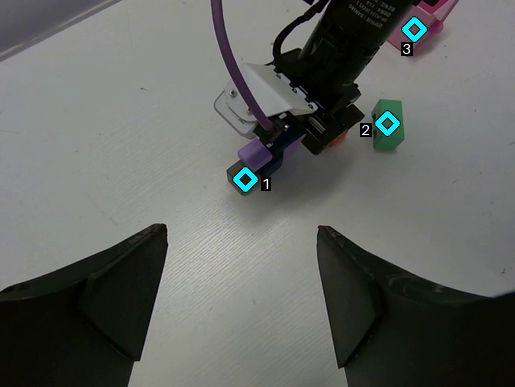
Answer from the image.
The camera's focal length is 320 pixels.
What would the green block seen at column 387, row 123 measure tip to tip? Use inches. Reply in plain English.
The real-world length of the green block seen at column 387, row 123 comes to approximately 2.7 inches.

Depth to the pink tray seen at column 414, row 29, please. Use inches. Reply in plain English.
From the viewpoint of this photo, the pink tray seen at column 414, row 29 is 17.4 inches away.

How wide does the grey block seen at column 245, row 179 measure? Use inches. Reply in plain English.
The estimated width of the grey block seen at column 245, row 179 is 1.4 inches.

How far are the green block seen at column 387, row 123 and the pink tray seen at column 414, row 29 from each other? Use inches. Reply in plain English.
The green block seen at column 387, row 123 and the pink tray seen at column 414, row 29 are 6.2 inches apart.

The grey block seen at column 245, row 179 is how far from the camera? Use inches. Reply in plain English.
Relative to the camera, the grey block seen at column 245, row 179 sits at a depth of 14.9 inches.

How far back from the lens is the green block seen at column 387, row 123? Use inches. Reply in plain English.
The depth at the green block seen at column 387, row 123 is 16.0 inches.

